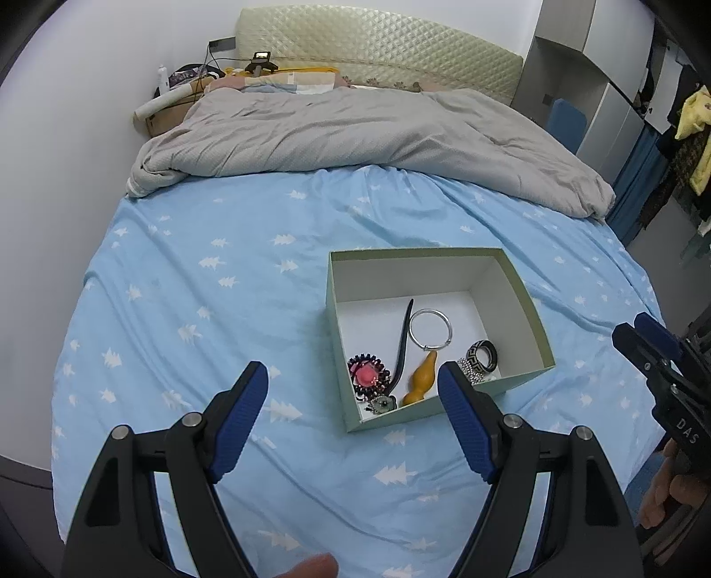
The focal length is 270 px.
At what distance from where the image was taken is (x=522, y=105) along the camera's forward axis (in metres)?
1.282

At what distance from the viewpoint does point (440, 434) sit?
291mm

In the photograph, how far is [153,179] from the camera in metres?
0.451

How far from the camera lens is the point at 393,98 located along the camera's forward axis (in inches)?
34.53

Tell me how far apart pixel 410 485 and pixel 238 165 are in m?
0.641

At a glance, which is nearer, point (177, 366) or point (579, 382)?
point (177, 366)

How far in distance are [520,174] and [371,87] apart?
41.90 inches

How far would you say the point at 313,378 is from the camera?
1.030ft

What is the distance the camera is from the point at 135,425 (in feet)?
0.765

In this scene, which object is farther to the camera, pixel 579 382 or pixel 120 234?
pixel 120 234

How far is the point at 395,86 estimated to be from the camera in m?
1.234

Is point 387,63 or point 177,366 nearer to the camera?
point 177,366

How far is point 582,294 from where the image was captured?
0.464 m

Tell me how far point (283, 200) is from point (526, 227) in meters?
0.567

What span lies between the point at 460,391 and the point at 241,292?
0.344 metres

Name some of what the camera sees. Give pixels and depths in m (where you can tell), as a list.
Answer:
- silver bangle (430, 329)
- sheet (187, 320): 0.329 m
- box (525, 307): 0.299 m

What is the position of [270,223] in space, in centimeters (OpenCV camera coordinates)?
(-14.3, -12.1, 45.4)

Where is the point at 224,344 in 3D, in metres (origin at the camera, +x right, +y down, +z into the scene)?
(-0.164, 0.066, 0.320)
